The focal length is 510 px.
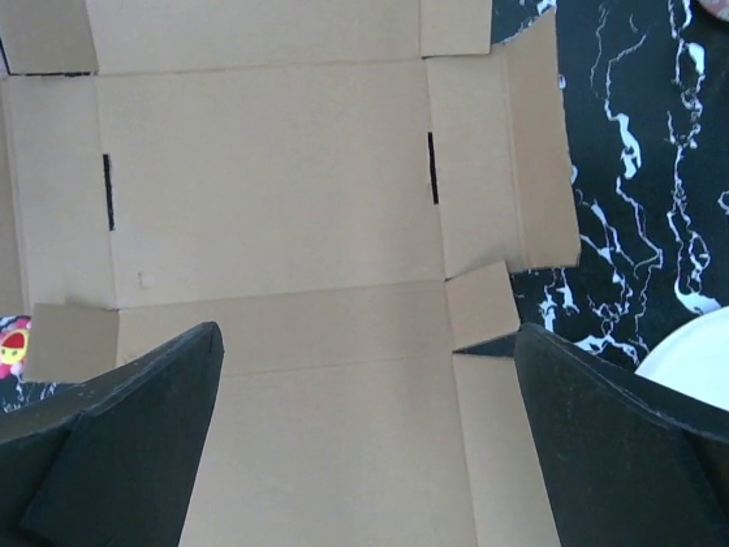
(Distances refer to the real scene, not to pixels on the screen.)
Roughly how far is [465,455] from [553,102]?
253mm

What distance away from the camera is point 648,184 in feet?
1.218

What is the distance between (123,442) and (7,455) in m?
0.029

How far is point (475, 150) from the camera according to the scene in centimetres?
38.8

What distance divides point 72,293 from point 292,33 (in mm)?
253

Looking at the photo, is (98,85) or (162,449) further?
(98,85)

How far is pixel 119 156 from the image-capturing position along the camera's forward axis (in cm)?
36.6

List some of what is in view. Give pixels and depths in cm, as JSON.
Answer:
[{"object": "sheet", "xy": [277, 197], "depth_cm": 39.5}]

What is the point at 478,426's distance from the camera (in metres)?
0.368

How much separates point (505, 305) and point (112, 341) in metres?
0.281

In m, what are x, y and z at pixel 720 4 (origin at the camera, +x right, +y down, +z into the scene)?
(0.258, -0.195, 0.359)

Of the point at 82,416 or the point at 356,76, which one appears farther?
the point at 356,76

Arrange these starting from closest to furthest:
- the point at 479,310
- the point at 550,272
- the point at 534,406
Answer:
the point at 534,406 → the point at 479,310 → the point at 550,272

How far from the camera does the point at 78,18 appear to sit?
1.145 feet

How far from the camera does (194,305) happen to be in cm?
38.2

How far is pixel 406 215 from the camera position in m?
0.393

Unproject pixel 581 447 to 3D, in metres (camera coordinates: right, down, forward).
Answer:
(0.044, 0.035, 0.101)

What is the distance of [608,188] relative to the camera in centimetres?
38.1
